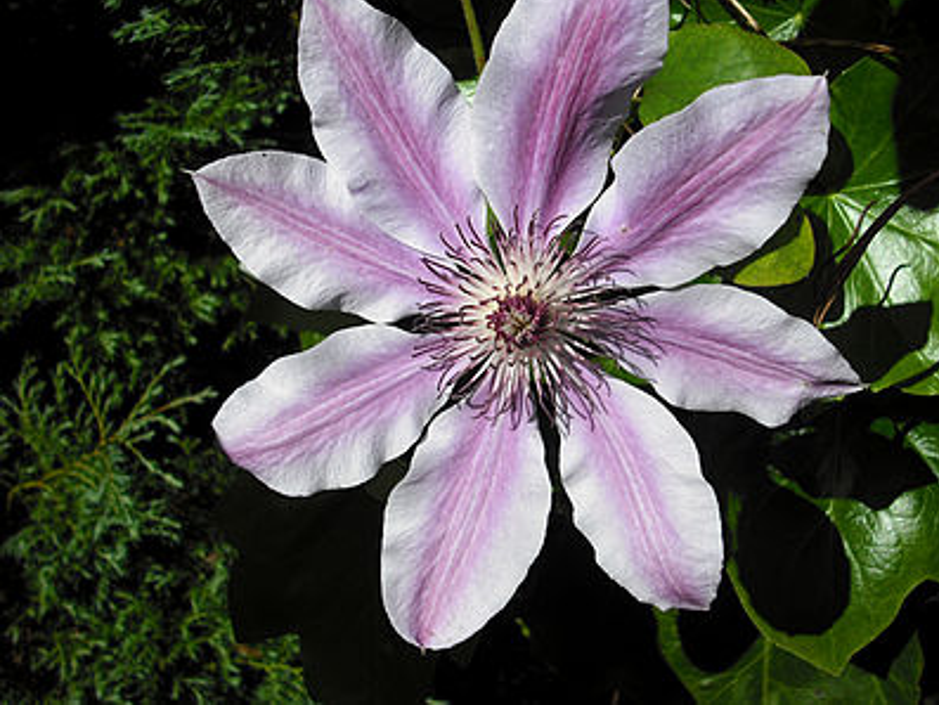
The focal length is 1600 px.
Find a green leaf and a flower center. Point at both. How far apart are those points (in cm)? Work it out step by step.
Green leaf: pixel (923, 225), depth ~ 34.4 cm
Flower center: pixel (526, 322), depth ~ 32.3 cm
Offset in the image plane ~ 8.8 cm
Depth offset = 34.4 - 32.3 = 2.1 cm
Total distance = sqrt(offset in the image plane**2 + depth offset**2) = sqrt(8.8**2 + 2.1**2) = 9.0 cm
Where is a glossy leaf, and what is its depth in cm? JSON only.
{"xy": [873, 516], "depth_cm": 37.9}
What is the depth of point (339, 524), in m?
0.38
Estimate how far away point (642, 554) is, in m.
0.30
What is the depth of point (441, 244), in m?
0.32
